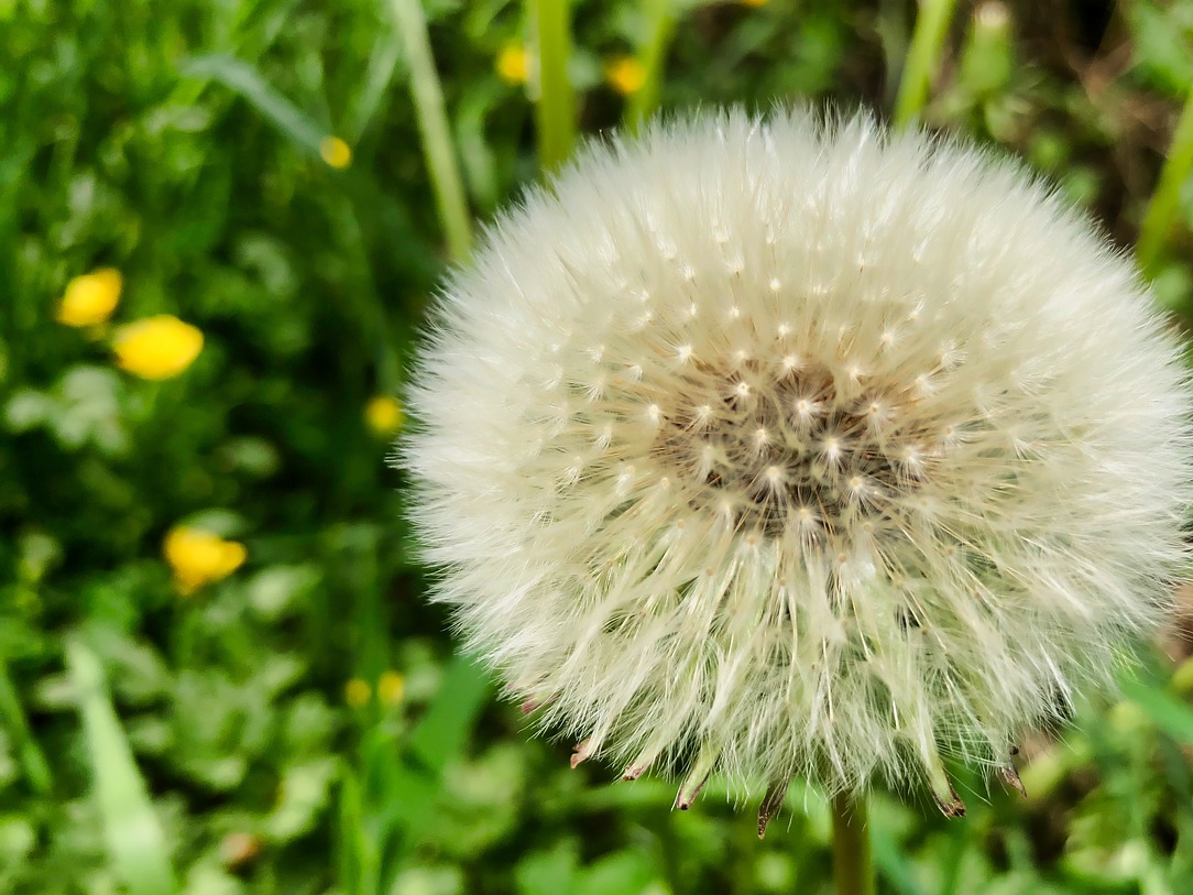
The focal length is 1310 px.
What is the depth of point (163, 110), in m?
0.307
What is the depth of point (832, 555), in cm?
19.1
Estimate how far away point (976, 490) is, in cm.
19.3
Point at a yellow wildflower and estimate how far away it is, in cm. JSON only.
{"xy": [156, 347], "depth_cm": 29.9}
